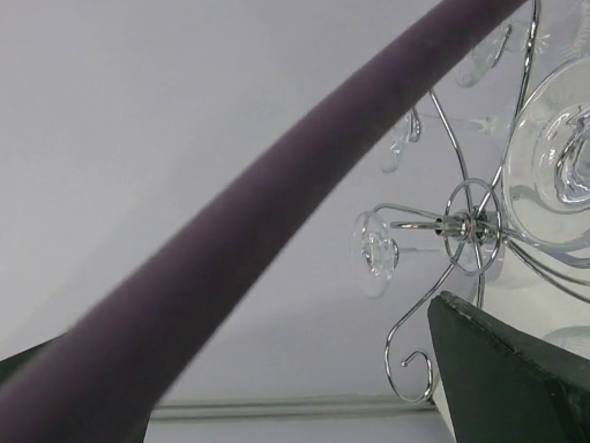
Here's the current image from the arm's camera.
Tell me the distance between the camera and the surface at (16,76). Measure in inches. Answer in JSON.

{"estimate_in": 21.5}

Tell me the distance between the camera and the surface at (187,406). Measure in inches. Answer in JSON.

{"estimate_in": 32.6}

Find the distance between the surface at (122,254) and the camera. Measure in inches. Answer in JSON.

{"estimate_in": 26.6}

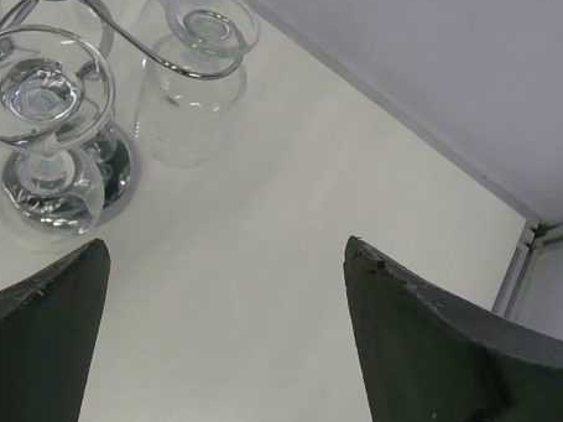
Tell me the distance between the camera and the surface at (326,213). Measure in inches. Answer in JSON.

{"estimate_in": 25.3}

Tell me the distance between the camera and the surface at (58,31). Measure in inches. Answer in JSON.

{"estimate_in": 8.7}

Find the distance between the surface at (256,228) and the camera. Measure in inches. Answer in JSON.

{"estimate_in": 23.7}

